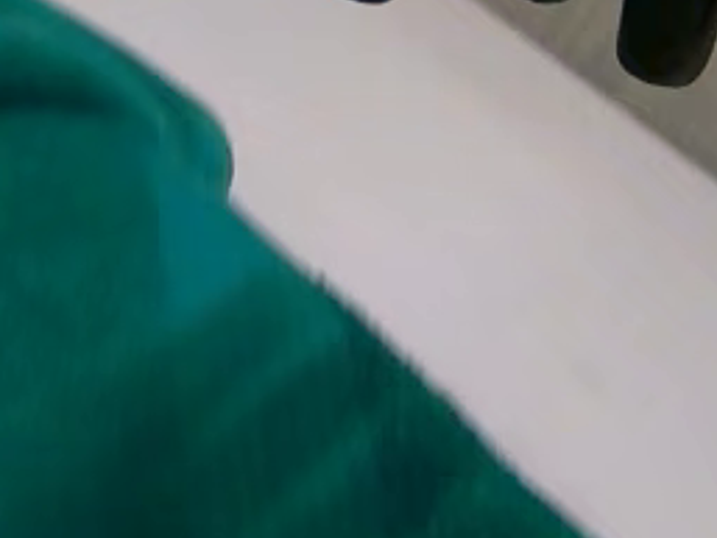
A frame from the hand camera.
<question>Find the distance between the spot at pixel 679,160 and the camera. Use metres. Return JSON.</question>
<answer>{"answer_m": 0.698}</answer>
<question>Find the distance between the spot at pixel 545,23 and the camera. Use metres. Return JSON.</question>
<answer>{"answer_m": 0.745}</answer>
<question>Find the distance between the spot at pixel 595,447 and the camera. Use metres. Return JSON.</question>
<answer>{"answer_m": 0.420}</answer>
